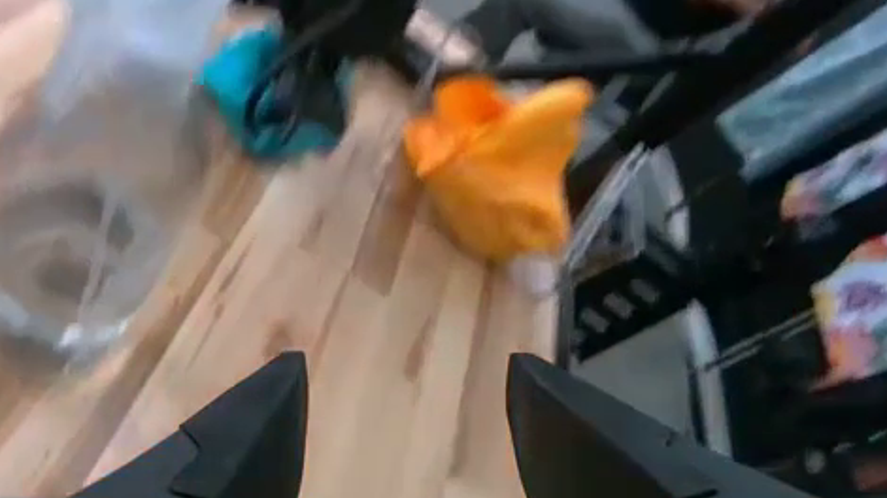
Where does the teal towel near 231,72 sit relative to the end effector, in its frame, along all three axes? Tell me briefly. You'd move 117 millimetres to the left, 44 millimetres up and 431 millimetres forward.
